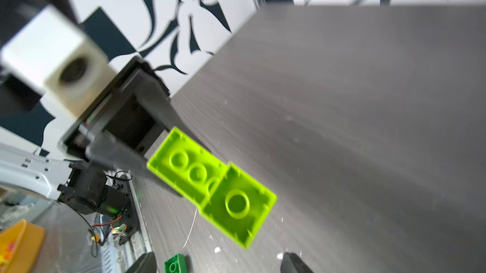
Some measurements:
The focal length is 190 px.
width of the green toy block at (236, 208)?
About 3.6cm, judging by the image.
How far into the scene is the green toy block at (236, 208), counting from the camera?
I'd estimate 11.9cm.
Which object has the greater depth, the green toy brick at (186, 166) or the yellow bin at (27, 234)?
The yellow bin.
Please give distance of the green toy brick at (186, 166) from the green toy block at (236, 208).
It comes to 4.3cm.
